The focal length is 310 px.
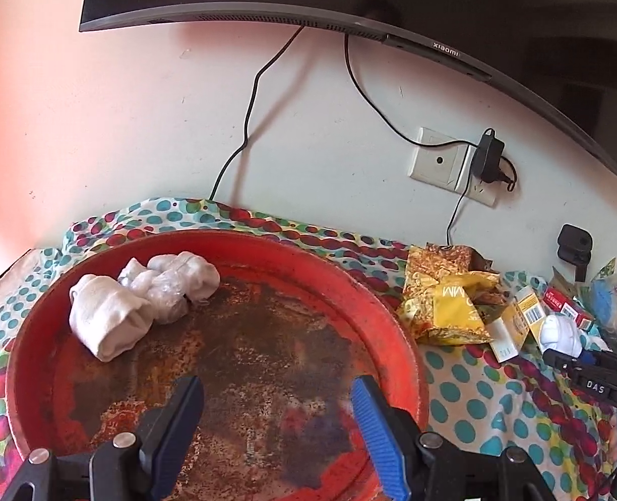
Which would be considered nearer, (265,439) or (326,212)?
(265,439)

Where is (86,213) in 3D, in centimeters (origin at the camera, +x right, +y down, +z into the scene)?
(-43.1, -8.9, 49.4)

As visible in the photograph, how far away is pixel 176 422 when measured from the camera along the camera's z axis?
7.2cm

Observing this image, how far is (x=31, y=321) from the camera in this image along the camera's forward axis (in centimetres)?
16.3

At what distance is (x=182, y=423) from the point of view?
0.07 meters

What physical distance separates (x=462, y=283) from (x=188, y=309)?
267 mm

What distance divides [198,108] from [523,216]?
591 mm

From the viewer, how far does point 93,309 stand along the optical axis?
188 millimetres

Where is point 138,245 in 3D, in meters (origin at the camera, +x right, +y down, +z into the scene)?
(-0.176, -0.010, 0.290)

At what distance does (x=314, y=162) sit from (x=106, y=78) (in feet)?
1.26

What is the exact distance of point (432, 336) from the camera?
0.937ft

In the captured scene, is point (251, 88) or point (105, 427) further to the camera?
point (251, 88)

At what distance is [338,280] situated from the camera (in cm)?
32.6

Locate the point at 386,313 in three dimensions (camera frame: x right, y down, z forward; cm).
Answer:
(7.3, 5.6, 27.7)

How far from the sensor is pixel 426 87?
0.40 metres

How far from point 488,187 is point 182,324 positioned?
0.50 m

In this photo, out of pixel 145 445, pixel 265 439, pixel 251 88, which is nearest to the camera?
pixel 145 445

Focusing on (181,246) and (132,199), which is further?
(132,199)

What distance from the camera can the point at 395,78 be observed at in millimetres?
396

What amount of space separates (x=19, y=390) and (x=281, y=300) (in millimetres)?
256

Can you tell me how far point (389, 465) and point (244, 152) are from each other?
17.98 inches

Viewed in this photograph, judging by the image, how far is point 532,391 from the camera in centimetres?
26.0

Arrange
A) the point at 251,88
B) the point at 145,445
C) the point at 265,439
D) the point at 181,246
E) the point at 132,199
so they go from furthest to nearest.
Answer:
the point at 132,199, the point at 251,88, the point at 181,246, the point at 265,439, the point at 145,445
